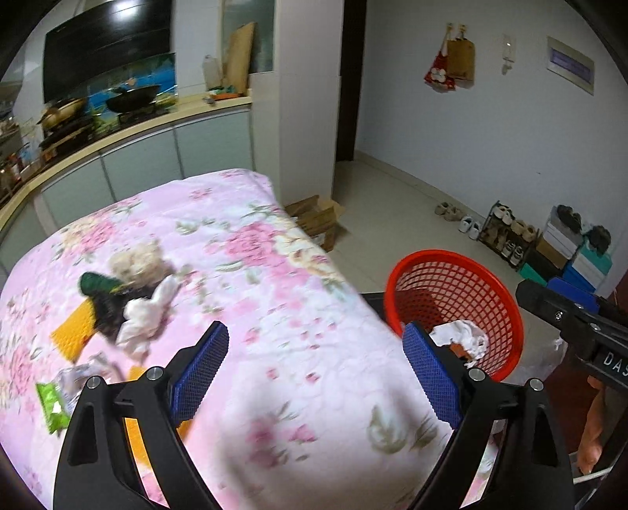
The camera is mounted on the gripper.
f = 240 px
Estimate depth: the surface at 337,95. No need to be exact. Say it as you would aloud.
thirty-six inches

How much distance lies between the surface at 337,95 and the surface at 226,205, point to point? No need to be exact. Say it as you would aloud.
thirty-six inches

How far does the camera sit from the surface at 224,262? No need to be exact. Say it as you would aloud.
ten inches

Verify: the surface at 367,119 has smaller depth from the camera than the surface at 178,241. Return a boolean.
false

